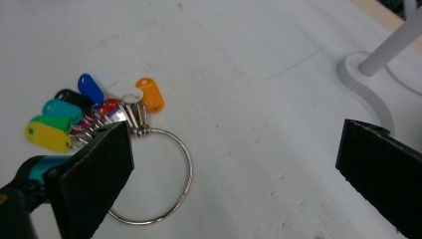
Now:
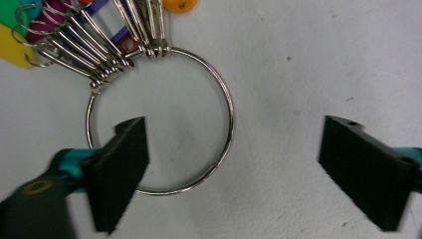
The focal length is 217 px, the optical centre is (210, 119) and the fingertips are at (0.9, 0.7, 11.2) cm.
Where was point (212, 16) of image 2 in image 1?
[172, 111]
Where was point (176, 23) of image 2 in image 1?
[153, 117]
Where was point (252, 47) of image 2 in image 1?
[196, 123]
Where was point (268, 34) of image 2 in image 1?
[203, 116]
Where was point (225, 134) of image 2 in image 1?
[188, 172]
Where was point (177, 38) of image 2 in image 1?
[154, 124]
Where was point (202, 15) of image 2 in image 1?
[167, 112]
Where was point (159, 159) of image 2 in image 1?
[146, 198]
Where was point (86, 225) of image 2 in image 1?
out of view
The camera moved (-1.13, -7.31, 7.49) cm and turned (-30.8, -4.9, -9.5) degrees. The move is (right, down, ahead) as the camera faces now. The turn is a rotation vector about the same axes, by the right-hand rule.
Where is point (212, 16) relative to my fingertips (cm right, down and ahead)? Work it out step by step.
In image 1: (172, 111)
Lens distortion: small
Without the rotation = (172, 111) rotated by (30.8, 4.9, 9.5) degrees = (199, -26)
Parallax in y = -26 − 16 = -42 px
Pixels from centre = -26 − 119 = -145 px
Depth = (focal length × move down − pixels from centre × move ahead) / parallax = (217 × (-7.31) − (-145) × 7.49) / (-42) = (-1586.27 − (-1086.05)) / (-42) = -500.22 / (-42) = 11.9 cm
Right of the camera = (x − centre x) × depth / focal length = (212 − 210) × 11.9 / 217 = 0.1 cm
Down from the camera = (y − centre y) × depth / focal length = (16 − 119) × 11.9 / 217 = -5.6 cm
From the fingertips = (right, down, depth) − fingertips = (0.1, -5.6, 11.9) − (0.9, 0.7, 11.2) = (-0.8, -6.3, 0.7) cm
Between the fingers? no
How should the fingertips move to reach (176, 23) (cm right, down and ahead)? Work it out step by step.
In image 1: (153, 117)
Lens distortion: small
Without the rotation = (153, 117) rotated by (30.8, 4.9, 9.5) degrees = (177, -21)
Parallax in y = -21 − 23 = -44 px
Pixels from centre = -21 − 119 = -140 px
Depth = (focal length × move down − pixels from centre × move ahead) / parallax = (217 × (-7.31) − (-140) × 7.49) / (-44) = (-1586.27 − (-1048.6)) / (-44) = -537.67 / (-44) = 12.2 cm
Right of the camera = (x − centre x) × depth / focal length = (176 − 210) × 12.2 / 217 = -1.9 cm
Down from the camera = (y − centre y) × depth / focal length = (23 − 119) × 12.2 / 217 = -5.4 cm
From the fingertips = (right, down, depth) − fingertips = (-1.9, -5.4, 12.2) − (0.9, 0.7, 11.2) = (-2.8, -6.1, 1.0) cm
Between the fingers? no
